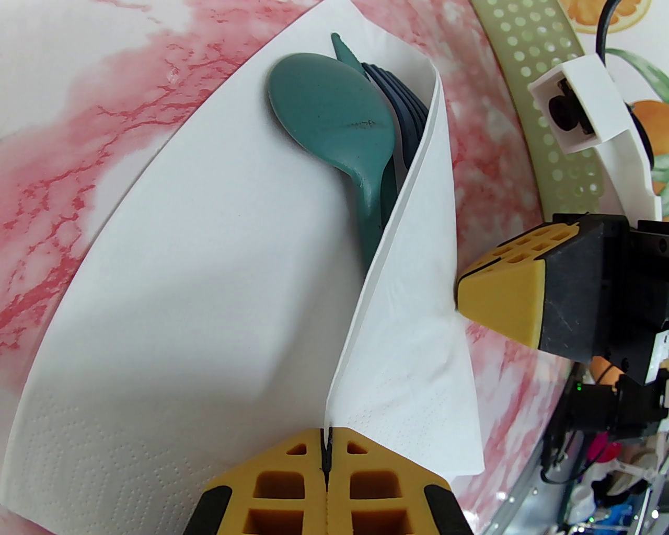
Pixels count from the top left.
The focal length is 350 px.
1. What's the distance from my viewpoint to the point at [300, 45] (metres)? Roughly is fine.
0.10 metres
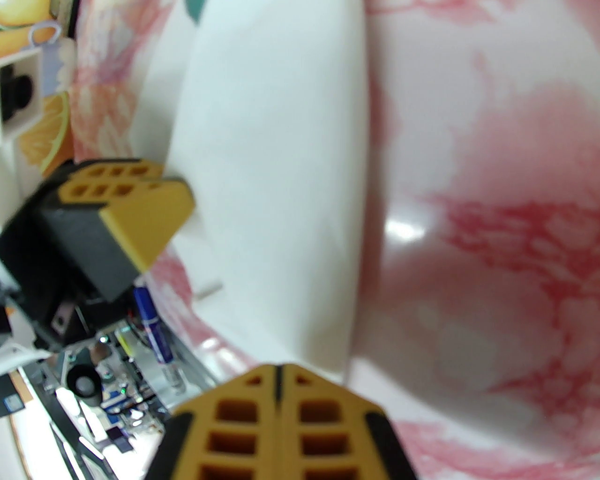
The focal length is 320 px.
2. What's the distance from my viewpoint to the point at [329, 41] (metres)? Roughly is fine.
0.06 metres
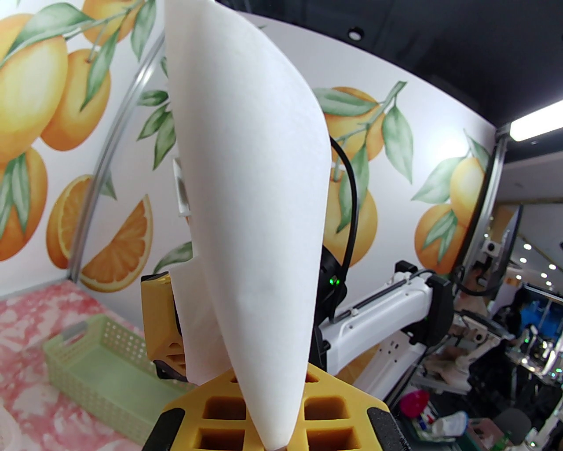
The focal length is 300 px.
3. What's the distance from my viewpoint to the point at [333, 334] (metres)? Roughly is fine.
0.28 metres
